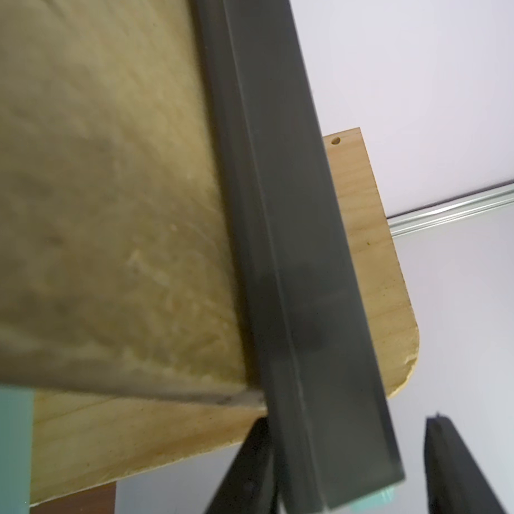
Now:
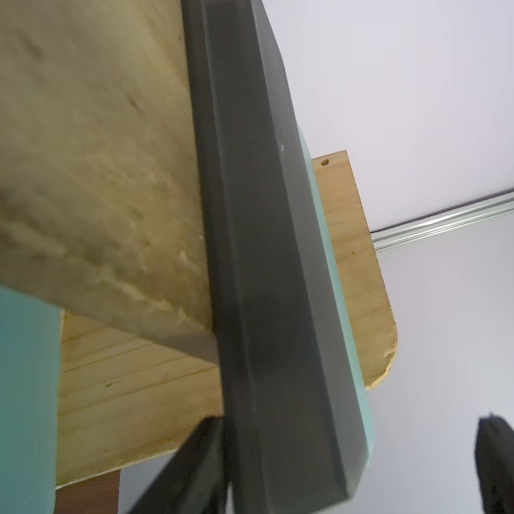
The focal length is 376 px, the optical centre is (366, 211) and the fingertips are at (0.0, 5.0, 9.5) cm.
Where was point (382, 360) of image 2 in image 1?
[402, 367]
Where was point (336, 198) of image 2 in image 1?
[349, 181]
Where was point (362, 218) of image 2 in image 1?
[377, 204]
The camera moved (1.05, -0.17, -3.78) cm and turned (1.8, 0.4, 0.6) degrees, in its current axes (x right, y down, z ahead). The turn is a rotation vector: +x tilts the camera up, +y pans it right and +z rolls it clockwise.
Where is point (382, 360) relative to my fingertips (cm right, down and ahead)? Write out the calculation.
In image 1: (402, 367)
Lens distortion: small
Without the rotation = (402, 367) rotated by (-1.8, -0.4, -0.6) degrees = (402, 381)
Shift in y = 381 - 360 = 21 px
Pixels from centre = 381 - 211 = 170 px
Depth = (focal length * move down - pixels from centre * move ahead) / shift = (376 * (-0.17) - 170 * (-3.78)) / 21 = (-63.92 - (-642.6)) / 21 = 578.68 / 21 = 27.6 cm
Right of the camera ~ 1.1 cm
Down from the camera ~ 10.2 cm
Offset = (right, down, depth) - fingertips = (1.1, 10.2, 27.6) - (0.0, 5.0, 9.5) = (1.1, 5.2, 18.1) cm
Between the fingers? no
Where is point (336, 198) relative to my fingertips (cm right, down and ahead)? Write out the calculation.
In image 1: (349, 181)
Lens distortion: small
Without the rotation = (349, 181) rotated by (-1.8, -0.4, -0.6) degrees = (346, 193)
Shift in x = 346 - 336 = 10 px
Pixels from centre = 346 - 366 = -20 px
Depth = (focal length * move right - pixels from centre * move ahead) / shift = (376 * 1.05 - (-20) * (-3.78)) / 10 = (394.8 - 75.6) / 10 = 319.2 / 10 = 31.9 cm
Right of the camera = (x - centre x) * depth / focal length = (336 - 366) * 31.9 / 376 = -2.5 cm
Down from the camera = (y - centre y) * depth / focal length = (198 - 211) * 31.9 / 376 = -1.1 cm
Offset = (right, down, depth) - fingertips = (-2.5, -1.1, 31.9) - (0.0, 5.0, 9.5) = (-2.5, -6.1, 22.4) cm
Between the fingers? no
